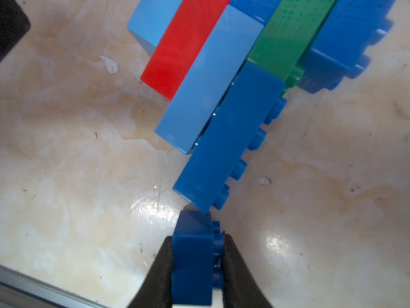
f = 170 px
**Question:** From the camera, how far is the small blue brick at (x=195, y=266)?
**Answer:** 7.4 centimeters

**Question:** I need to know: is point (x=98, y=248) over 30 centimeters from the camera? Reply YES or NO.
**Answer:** NO

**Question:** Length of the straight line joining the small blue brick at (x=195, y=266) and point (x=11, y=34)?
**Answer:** 12.9 centimeters

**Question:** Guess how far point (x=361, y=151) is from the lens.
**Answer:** 10.4 centimeters

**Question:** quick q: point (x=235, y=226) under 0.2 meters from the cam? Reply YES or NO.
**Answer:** YES

